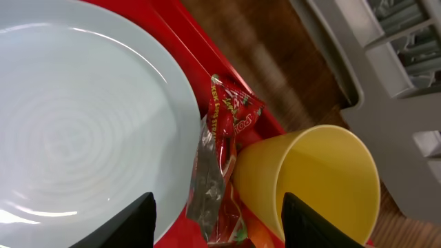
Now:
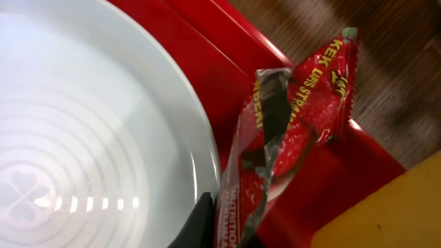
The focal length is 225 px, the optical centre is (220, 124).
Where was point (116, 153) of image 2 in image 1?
[155, 146]
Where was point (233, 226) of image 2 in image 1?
on the gripper
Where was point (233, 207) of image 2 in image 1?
on the gripper
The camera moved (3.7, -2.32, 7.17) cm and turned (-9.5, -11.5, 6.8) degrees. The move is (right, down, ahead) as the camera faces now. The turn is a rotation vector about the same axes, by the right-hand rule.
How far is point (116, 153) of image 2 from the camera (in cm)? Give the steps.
Match in image 1: (155, 146)
Lens distortion: small
Without the rotation = (155, 146) rotated by (9.5, 11.5, -6.8) degrees = (203, 113)
Disparity in x = 203 - 116 = 87 px
Pixels from centre = 203 - 220 = -17 px
Depth = (focal length × move right - pixels from centre × move ahead) / disparity = (225 × 3.7 - (-17) × 7.17) / 87 = (832.5 - (-121.89)) / 87 = 954.39 / 87 = 11.0 cm
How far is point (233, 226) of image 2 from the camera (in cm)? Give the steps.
Match in image 1: it moves with the camera, so can't triangulate
Estimated depth ≈ 5.7 cm
